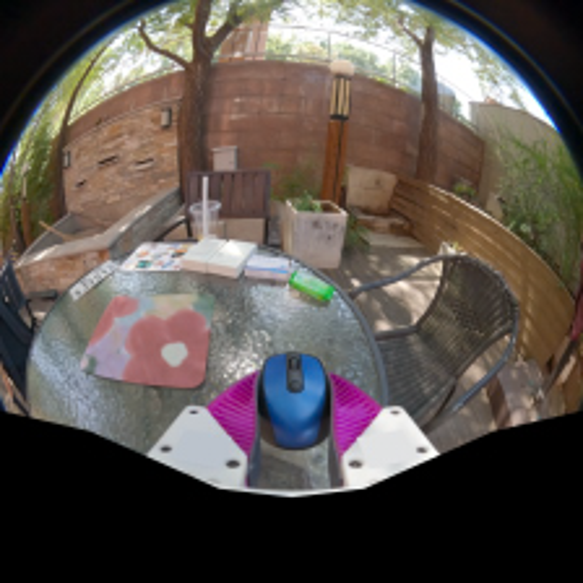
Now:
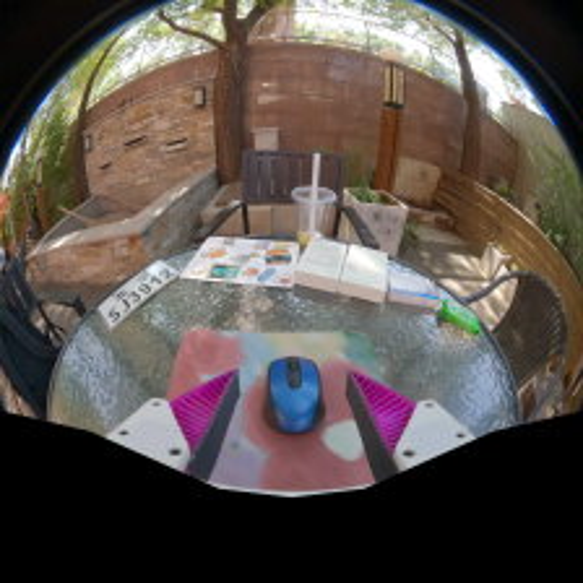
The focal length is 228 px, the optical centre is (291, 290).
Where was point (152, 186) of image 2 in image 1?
[122, 204]
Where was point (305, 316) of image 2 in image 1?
[182, 287]
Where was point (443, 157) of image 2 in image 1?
[400, 164]
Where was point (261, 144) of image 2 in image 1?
[220, 162]
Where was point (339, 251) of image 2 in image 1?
[217, 244]
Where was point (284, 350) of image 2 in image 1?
[159, 304]
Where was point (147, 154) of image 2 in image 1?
[118, 173]
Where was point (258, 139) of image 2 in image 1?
[217, 157]
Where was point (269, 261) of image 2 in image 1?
[173, 256]
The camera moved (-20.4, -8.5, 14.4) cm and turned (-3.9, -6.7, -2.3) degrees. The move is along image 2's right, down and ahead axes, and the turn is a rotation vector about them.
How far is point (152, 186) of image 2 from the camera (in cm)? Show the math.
In image 1: (122, 204)
Lens distortion: too large to triangulate
Estimated depth ≈ 260.1 cm
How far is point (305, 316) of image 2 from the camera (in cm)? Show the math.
In image 1: (182, 287)
Lens distortion: too large to triangulate
Estimated depth ≈ 32.5 cm
